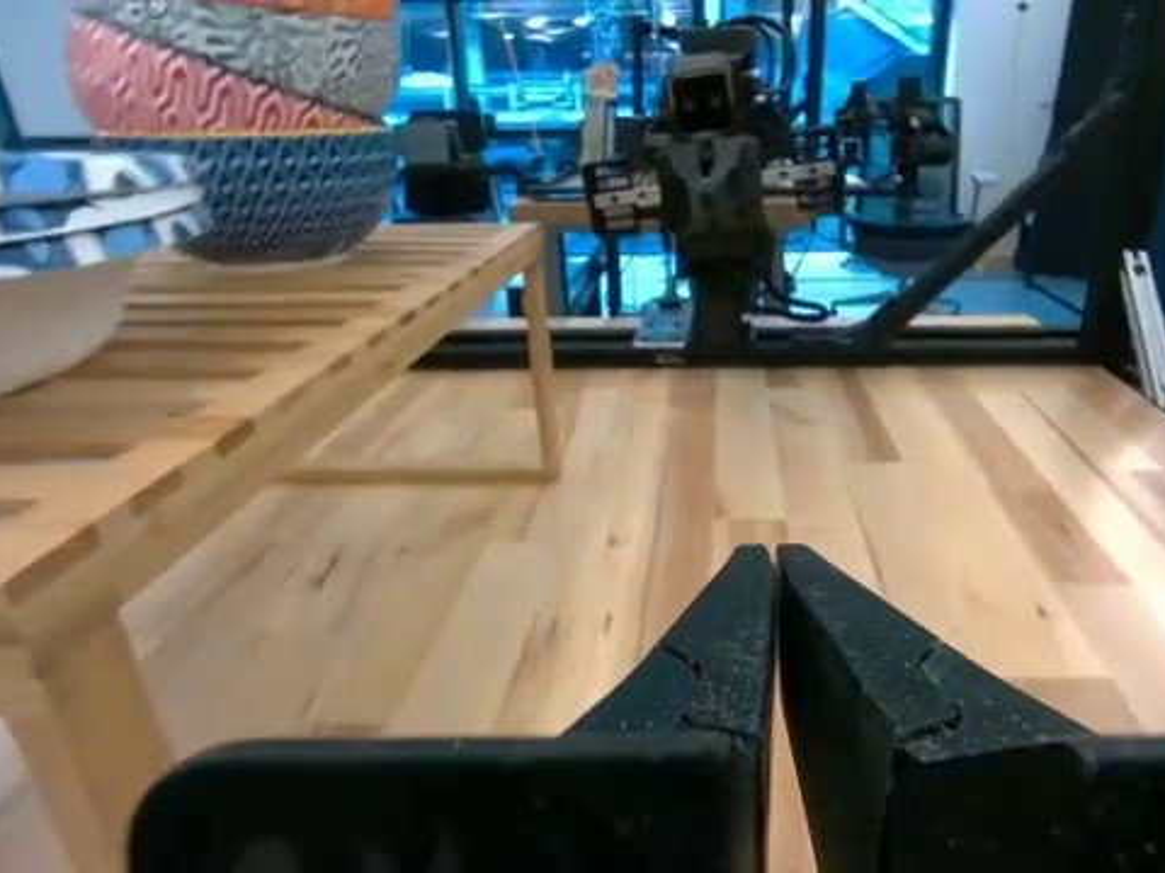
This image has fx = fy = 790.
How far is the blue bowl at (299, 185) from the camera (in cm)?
33.1
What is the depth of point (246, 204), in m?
0.31
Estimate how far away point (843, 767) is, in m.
0.07
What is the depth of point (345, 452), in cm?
57.8
